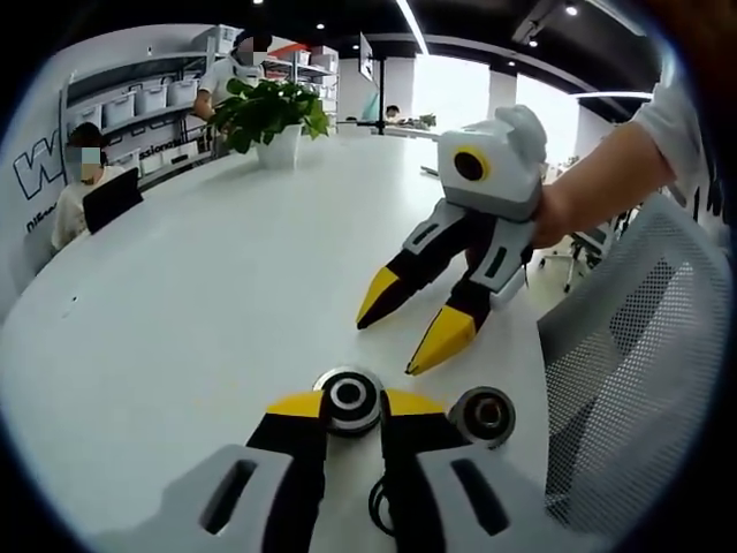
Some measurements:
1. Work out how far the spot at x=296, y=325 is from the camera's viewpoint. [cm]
The spot at x=296, y=325 sits about 19.0 centimetres away.
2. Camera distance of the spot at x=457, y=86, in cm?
I'd estimate 344.6 centimetres.
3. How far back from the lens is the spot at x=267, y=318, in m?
Looks like 0.193 metres.
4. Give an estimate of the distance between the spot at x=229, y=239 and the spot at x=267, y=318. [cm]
~17.4 centimetres
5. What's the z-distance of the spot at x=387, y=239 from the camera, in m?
Somewhere near 0.303 metres.
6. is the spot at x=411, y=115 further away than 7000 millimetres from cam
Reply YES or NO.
NO.
